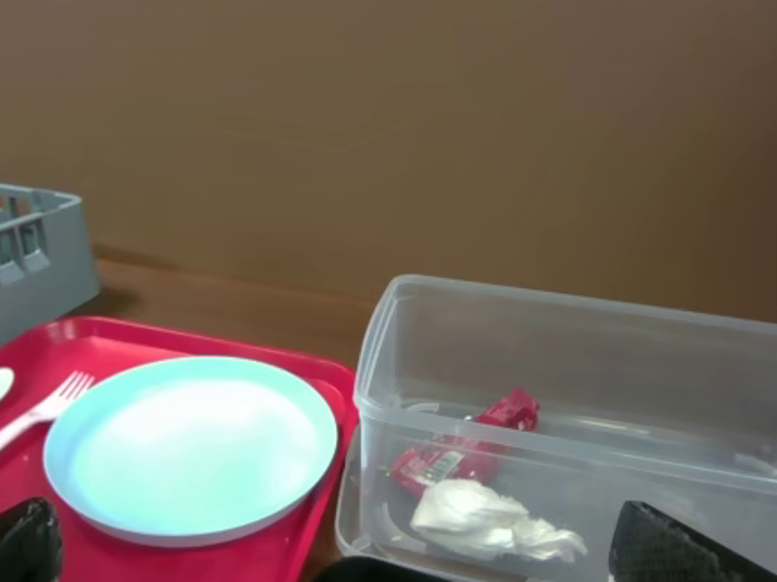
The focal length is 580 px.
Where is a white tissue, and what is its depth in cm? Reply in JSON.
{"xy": [473, 520], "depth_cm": 29.6}
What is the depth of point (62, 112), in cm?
64.3
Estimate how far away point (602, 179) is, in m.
0.535
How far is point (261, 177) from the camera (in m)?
0.617
